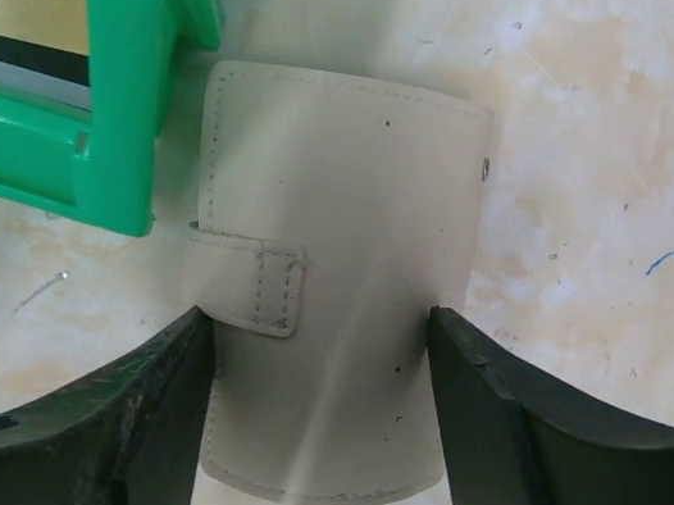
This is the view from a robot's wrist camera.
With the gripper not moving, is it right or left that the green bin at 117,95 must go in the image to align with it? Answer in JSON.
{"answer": "right"}
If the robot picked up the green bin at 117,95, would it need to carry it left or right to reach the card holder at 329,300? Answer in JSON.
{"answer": "right"}
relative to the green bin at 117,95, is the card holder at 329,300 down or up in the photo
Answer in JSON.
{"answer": "down"}
